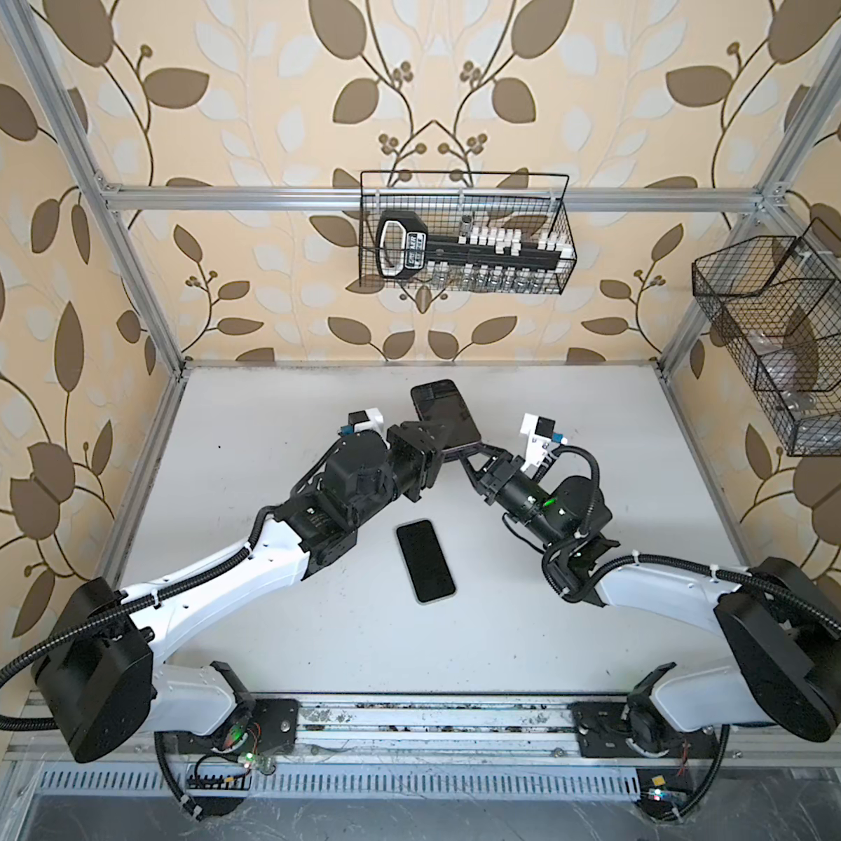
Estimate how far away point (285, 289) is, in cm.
109.5
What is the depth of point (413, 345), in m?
1.231
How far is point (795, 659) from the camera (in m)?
0.435
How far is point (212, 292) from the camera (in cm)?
111.5
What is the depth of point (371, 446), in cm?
58.0
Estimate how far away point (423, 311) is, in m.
1.151
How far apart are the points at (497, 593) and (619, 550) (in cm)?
29.5
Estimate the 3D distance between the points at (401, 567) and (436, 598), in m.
0.081
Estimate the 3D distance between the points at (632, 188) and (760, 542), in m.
0.693
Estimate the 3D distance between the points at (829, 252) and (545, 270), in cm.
42.7
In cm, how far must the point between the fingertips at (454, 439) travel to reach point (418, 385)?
11.5
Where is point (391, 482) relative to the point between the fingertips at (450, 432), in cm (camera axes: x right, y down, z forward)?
-8.5, 6.0, -10.0
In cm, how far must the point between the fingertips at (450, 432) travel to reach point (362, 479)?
21.3
